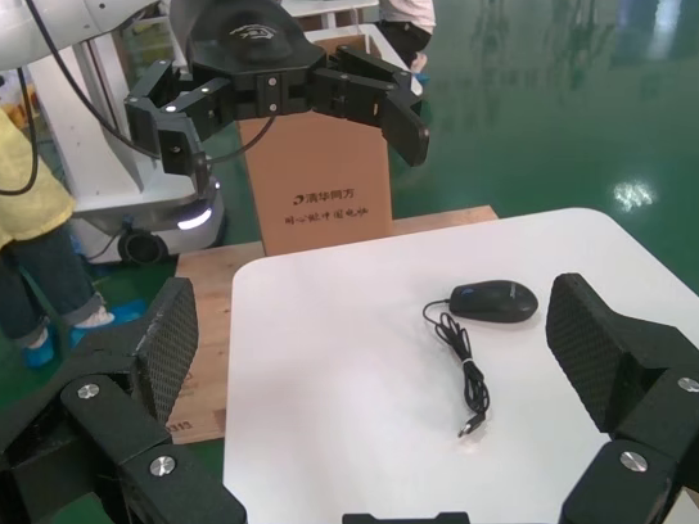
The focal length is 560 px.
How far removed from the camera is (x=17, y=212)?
1.49 meters

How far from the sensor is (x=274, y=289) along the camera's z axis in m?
0.72

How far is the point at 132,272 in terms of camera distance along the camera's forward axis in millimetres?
2120

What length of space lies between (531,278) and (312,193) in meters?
0.86

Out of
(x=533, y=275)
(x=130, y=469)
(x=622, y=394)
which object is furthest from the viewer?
(x=533, y=275)

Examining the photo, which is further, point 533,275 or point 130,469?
point 533,275

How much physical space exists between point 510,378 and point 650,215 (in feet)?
5.49

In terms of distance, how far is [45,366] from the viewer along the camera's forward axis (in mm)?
1839

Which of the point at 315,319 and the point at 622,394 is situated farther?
the point at 315,319

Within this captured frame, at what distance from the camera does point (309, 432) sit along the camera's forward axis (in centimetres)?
54.3

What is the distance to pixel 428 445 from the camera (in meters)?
0.53

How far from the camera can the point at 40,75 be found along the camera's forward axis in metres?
1.76

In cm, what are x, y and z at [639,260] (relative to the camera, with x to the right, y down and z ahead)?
(38.1, -0.2, 74.0)

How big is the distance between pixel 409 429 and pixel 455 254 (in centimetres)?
30.0

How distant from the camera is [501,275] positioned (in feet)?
2.40

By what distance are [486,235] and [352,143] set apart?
0.68 meters

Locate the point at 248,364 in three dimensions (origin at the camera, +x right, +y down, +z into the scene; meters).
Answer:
(-0.112, 0.113, 0.620)

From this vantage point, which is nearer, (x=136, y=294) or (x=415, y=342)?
(x=415, y=342)

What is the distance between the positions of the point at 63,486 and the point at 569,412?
541 mm

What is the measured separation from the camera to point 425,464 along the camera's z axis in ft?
1.68

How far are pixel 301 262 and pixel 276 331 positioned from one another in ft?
0.46

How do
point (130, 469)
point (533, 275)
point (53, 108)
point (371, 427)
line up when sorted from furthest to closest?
1. point (53, 108)
2. point (533, 275)
3. point (371, 427)
4. point (130, 469)

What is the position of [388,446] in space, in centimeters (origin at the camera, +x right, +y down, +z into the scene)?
(3.7, 17.4, 52.8)
